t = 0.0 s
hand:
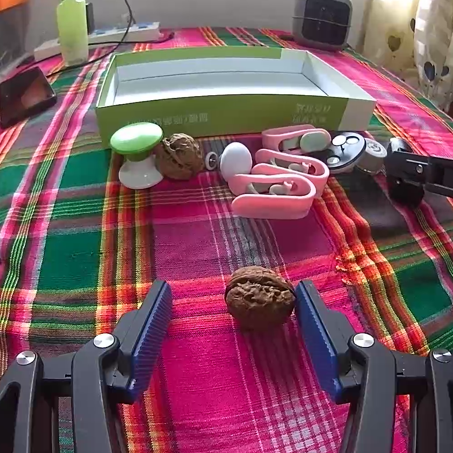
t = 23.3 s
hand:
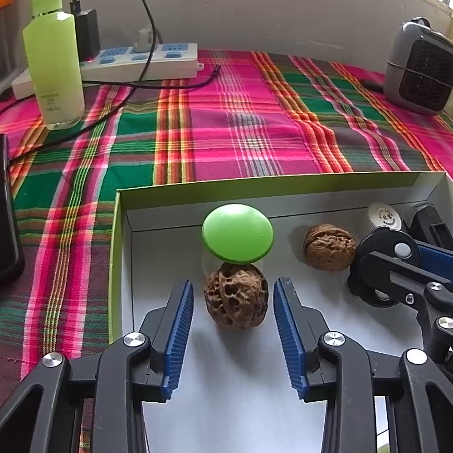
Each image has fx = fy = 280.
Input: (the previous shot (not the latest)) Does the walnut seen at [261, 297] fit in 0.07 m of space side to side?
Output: Yes
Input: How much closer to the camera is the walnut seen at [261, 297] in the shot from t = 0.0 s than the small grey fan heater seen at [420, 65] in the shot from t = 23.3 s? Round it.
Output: 0.18 m
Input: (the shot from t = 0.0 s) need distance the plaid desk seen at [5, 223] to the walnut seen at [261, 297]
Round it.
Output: 0.17 m
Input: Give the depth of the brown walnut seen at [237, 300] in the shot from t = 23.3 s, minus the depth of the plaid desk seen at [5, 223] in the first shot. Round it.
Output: -0.03 m
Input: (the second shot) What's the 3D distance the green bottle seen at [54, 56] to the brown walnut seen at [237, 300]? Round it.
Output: 0.23 m
